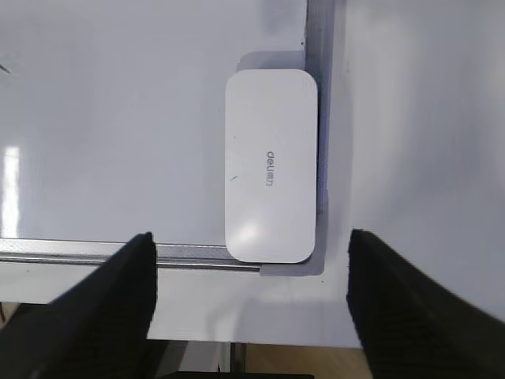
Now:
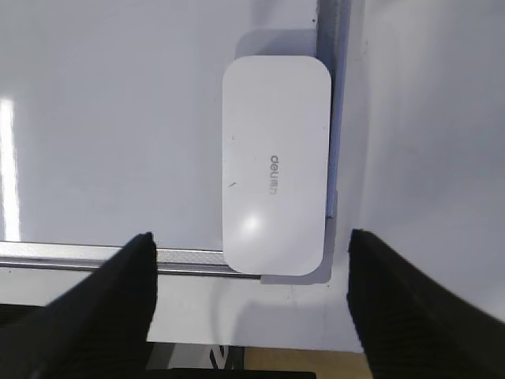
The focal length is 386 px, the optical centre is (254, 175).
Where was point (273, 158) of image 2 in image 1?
[269, 153]
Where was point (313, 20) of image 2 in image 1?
[302, 43]
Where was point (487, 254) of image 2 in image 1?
[467, 249]
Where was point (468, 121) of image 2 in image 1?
[440, 128]
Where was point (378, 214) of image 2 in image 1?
[365, 212]
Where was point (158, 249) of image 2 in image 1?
[164, 245]
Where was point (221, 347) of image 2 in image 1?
[223, 345]
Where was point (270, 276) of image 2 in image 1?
[267, 266]
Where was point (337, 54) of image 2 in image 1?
[323, 71]
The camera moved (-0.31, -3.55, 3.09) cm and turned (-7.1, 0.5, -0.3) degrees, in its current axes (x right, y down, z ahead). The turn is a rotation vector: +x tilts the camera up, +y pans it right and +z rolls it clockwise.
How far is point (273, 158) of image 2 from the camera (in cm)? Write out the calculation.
Same point in image 1: (269, 153)
Lens distortion: small
Corrected for the turn = (269, 153) rotated by (7.1, -0.5, 0.3) degrees = (266, 105)
Shift in y = 105 - 158 = -53 px
Pixels from centre = 105 - 175 = -70 px
Depth = (focal length * move down - pixels from centre * move ahead) / shift = (386 * (-3.55) - (-70) * 3.09) / (-53) = (-1370.3 - (-216.3)) / (-53) = -1154 / (-53) = 21.8 cm
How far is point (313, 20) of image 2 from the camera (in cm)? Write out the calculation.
Same point in image 1: (302, 43)
Lens distortion: small
Corrected for the turn = (302, 43) rotated by (7.1, -0.5, 0.3) degrees = (302, -13)
Shift in y = -13 - 20 = -33 px
Pixels from centre = -13 - 175 = -188 px
Depth = (focal length * move down - pixels from centre * move ahead) / shift = (386 * (-3.55) - (-188) * 3.09) / (-33) = (-1370.3 - (-580.92)) / (-33) = -789.38 / (-33) = 23.9 cm
